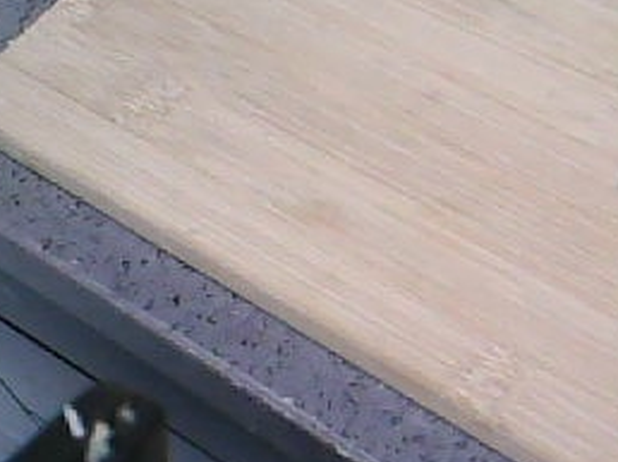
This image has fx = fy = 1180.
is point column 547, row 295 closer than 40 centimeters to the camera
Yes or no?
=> Yes
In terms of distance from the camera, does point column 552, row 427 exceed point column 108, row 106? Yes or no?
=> No
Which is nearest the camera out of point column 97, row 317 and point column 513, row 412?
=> Point column 513, row 412 is the nearer one.
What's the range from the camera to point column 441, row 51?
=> Somewhere near 35.6 centimeters.
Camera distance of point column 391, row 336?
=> The depth is 31.1 centimeters.
